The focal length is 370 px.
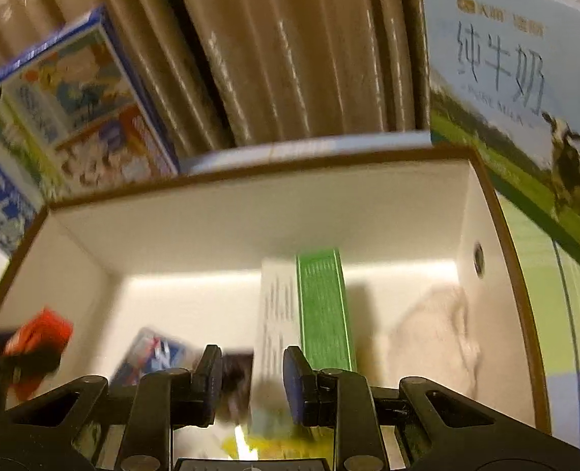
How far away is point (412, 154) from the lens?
22.5 cm

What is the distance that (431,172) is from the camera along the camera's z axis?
0.228 metres

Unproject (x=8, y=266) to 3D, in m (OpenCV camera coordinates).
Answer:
(-0.224, 0.021, 0.244)

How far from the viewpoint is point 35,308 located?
0.864 ft

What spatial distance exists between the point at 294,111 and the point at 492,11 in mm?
1210

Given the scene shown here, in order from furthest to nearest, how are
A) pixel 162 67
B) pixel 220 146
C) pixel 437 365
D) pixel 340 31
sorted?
pixel 220 146 → pixel 162 67 → pixel 340 31 → pixel 437 365

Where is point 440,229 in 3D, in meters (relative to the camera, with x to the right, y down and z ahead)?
(0.111, -0.006, 0.266)

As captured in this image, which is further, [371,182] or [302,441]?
[371,182]

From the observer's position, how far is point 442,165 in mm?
223

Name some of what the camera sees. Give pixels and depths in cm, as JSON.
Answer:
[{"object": "box", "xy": [253, 167], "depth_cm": 24.7}, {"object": "white carton", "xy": [278, 319], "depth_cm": 23.4}, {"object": "red packet", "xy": [41, 334], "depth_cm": 19.2}]

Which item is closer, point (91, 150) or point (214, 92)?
point (91, 150)

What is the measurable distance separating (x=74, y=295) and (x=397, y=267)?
0.957 feet

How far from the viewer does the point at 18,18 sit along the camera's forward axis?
108.6 cm

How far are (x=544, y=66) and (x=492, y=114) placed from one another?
8.3 cm

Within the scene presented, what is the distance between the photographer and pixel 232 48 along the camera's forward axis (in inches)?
47.73

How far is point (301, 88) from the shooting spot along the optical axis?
1.310 metres

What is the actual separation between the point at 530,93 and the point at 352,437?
28.8cm

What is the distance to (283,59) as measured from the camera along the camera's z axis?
1.224 m
